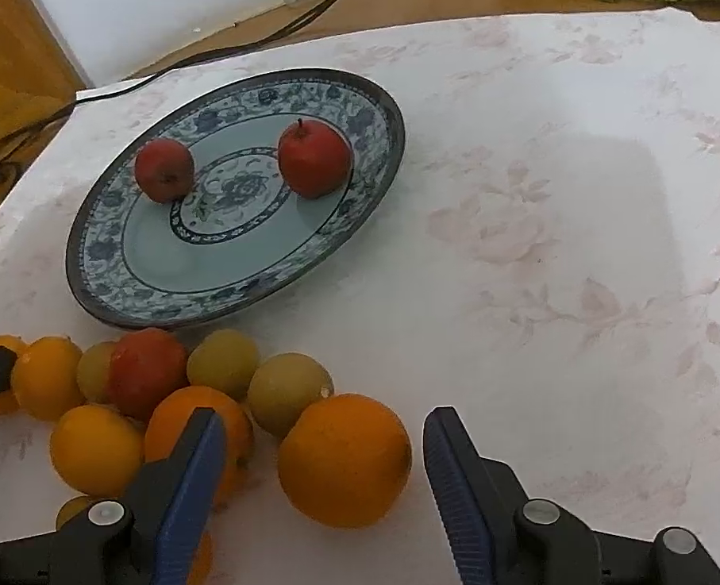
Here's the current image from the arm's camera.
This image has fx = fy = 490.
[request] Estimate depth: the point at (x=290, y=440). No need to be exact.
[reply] 12 cm
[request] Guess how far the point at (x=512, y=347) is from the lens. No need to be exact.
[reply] 15 cm
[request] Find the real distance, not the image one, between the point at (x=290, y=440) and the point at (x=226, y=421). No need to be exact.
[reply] 2 cm
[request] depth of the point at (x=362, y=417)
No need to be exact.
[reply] 12 cm
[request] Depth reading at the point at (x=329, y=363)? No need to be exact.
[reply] 16 cm
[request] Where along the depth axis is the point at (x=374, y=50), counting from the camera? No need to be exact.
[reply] 30 cm
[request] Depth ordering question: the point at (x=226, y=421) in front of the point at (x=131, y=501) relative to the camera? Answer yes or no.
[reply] no
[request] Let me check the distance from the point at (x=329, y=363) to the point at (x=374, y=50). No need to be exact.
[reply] 23 cm
